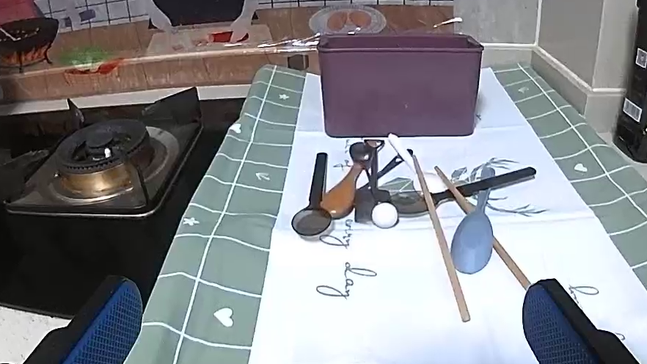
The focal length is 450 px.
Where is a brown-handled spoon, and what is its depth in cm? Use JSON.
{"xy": [340, 194], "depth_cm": 42.2}
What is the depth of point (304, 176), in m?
0.473
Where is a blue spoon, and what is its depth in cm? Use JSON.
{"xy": [474, 238], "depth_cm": 35.0}
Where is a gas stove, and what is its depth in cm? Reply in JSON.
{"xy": [36, 179], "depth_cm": 46.0}
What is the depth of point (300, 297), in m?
0.321
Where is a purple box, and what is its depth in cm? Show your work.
Location: (400, 85)
Opposite edges: (321, 84), (479, 84)
Size in pixels = 479 − 321 = 158 px
True size ≈ 18.4 cm
Distance = focal length × true size ÷ size in pixels = 450 × 18.4 ÷ 158 = 52.4 cm
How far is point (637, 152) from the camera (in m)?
0.457
